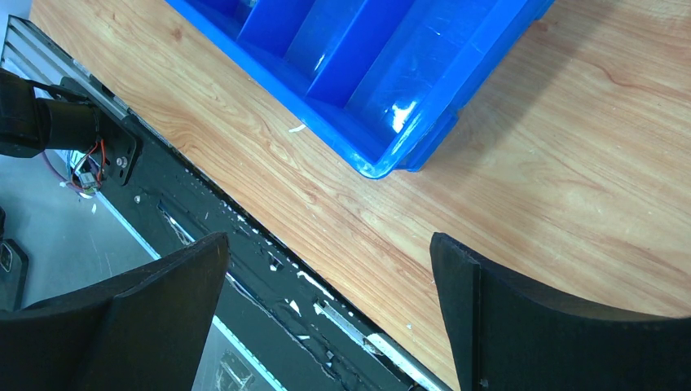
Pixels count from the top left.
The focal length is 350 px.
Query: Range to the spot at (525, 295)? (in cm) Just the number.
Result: 7.9
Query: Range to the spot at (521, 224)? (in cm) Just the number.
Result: 24.9
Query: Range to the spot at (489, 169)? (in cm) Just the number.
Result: 25.7
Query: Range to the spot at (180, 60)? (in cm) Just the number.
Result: 40.2
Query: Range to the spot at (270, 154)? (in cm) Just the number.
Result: 35.0
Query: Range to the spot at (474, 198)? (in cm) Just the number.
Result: 26.3
